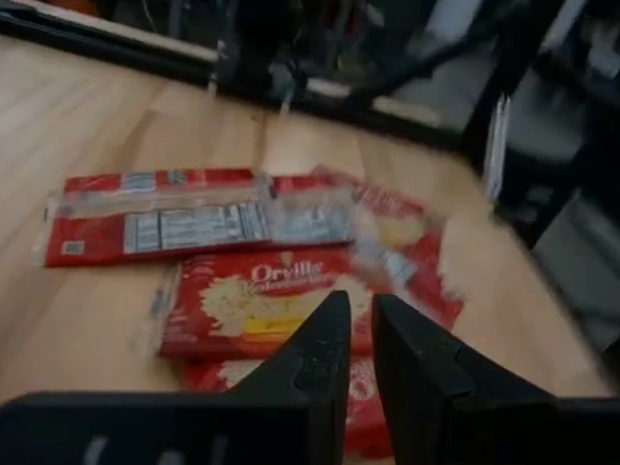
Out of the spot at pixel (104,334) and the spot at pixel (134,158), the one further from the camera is the spot at pixel (134,158).
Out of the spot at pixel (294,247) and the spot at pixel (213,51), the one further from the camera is the spot at pixel (213,51).
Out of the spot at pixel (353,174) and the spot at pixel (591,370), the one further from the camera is the spot at pixel (353,174).
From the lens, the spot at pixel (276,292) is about 31.2cm away.
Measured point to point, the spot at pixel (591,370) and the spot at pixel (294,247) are 29.2cm apart.
